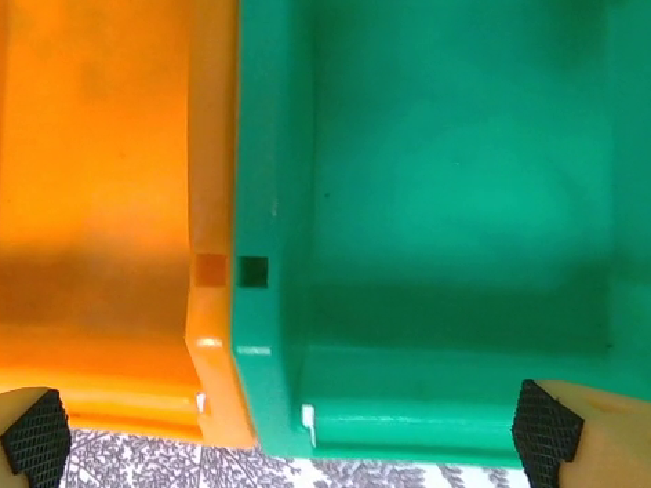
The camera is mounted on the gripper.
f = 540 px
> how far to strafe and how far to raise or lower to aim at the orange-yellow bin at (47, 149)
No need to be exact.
left: 90 millimeters and up: 4 millimeters
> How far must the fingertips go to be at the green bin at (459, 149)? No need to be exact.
121 millimeters
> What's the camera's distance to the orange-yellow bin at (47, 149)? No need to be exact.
204 millimeters
